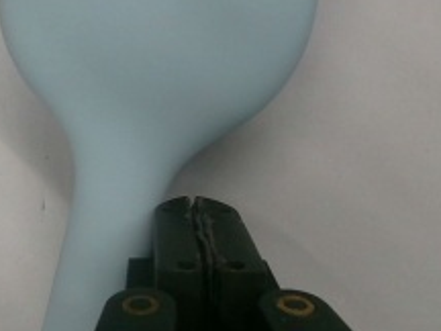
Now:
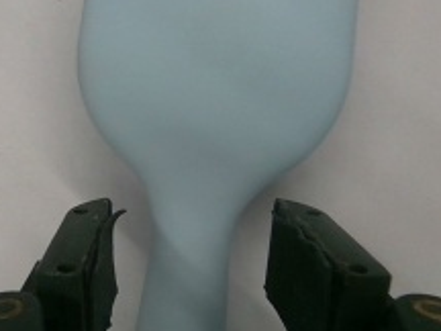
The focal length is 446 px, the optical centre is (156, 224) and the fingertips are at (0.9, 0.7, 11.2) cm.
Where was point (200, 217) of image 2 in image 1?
[127, 180]
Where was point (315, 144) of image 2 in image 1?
[265, 101]
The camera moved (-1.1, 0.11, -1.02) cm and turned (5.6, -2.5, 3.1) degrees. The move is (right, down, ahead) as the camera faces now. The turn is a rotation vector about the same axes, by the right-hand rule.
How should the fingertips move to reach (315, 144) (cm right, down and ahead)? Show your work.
In image 1: (265, 101)
Lens distortion: small
Corrected for the turn = (265, 101) rotated by (-5.6, 2.5, -3.1) degrees = (278, 140)
Disparity in x = 278 - 315 = -37 px
Pixels from centre = 278 - 156 = 122 px
Depth = (focal length · move right - pixels from centre · move ahead) / disparity = (446 · (-1.1) - 122 · (-1.02)) / (-37) = (-490.6 - (-124.44)) / (-37) = -366.16 / (-37) = 9.9 cm
Right of the camera = (x - centre x) · depth / focal length = (315 - 156) · 9.9 / 446 = 3.5 cm
Down from the camera = (y - centre y) · depth / focal length = (144 - 224) · 9.9 / 446 = -1.8 cm
Offset = (right, down, depth) - fingertips = (3.5, -1.8, 9.9) - (0.9, 0.7, 11.2) = (2.6, -2.5, -1.3) cm
If I closed now, would that point be between the fingertips? no
